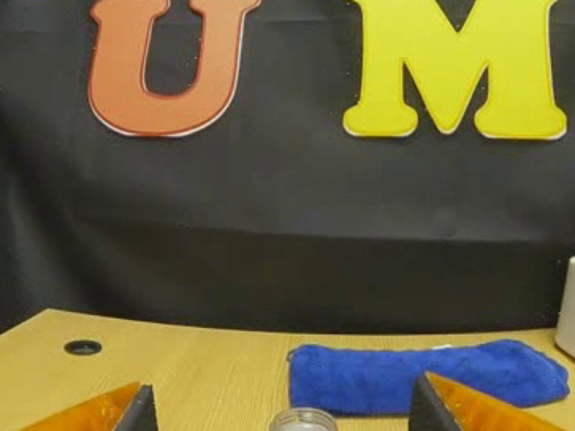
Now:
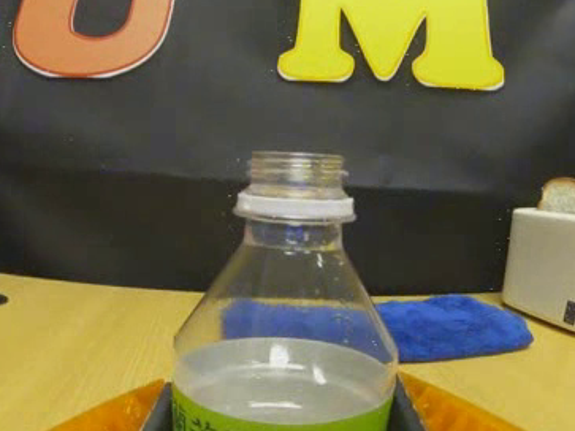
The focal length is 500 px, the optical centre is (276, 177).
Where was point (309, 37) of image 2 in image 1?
[373, 91]
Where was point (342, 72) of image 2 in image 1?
[407, 126]
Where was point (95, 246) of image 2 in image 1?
[180, 290]
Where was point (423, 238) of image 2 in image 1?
[483, 285]
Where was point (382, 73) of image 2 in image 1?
[445, 126]
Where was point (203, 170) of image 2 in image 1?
[277, 225]
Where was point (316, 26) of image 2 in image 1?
[379, 80]
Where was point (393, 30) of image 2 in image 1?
[456, 82]
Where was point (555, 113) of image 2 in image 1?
out of view
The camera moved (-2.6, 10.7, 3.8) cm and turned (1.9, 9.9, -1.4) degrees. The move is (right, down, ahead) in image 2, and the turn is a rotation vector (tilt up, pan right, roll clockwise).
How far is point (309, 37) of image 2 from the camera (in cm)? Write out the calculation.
In image 1: (373, 91)
Lens distortion: too large to triangulate
Depth by eye ≈ 65.2 cm
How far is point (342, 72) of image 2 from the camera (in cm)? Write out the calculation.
In image 1: (407, 126)
Lens distortion: too large to triangulate
Depth by eye ≈ 65.1 cm
